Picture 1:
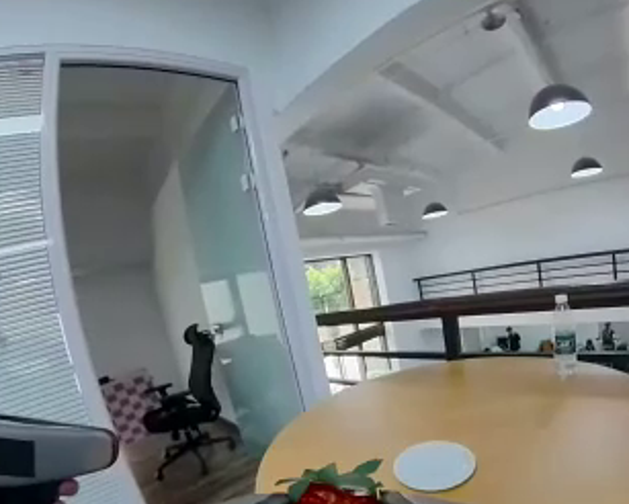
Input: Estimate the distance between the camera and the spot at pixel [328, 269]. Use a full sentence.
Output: The scene depth at the spot at pixel [328, 269] is 6.48 meters.
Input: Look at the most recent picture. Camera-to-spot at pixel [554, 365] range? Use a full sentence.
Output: Seen from the camera, the spot at pixel [554, 365] lies at a depth of 0.75 meters.
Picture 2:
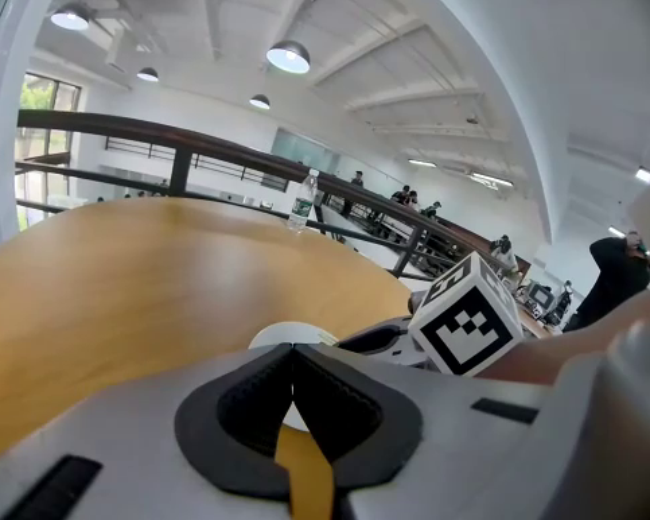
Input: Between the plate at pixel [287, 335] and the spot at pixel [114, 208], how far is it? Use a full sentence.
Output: From the spot at pixel [114, 208] to the plate at pixel [287, 335] it is 0.53 meters.
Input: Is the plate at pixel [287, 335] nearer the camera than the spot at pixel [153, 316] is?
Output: no
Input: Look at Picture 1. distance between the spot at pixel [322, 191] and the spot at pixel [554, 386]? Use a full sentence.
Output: The straight-line distance between the spot at pixel [322, 191] and the spot at pixel [554, 386] is 3.82 meters.
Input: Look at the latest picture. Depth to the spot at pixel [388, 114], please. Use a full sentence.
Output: From the lens, the spot at pixel [388, 114] is about 5.01 meters away.
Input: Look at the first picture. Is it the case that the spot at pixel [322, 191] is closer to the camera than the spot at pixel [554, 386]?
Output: no
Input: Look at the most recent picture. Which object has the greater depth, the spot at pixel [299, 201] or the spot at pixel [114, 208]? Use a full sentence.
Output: Out of the spot at pixel [299, 201] and the spot at pixel [114, 208], the one further from the camera is the spot at pixel [299, 201].
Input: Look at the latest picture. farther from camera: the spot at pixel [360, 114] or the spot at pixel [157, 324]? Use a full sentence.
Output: Of the spot at pixel [360, 114] and the spot at pixel [157, 324], the camera is farther from the spot at pixel [360, 114].
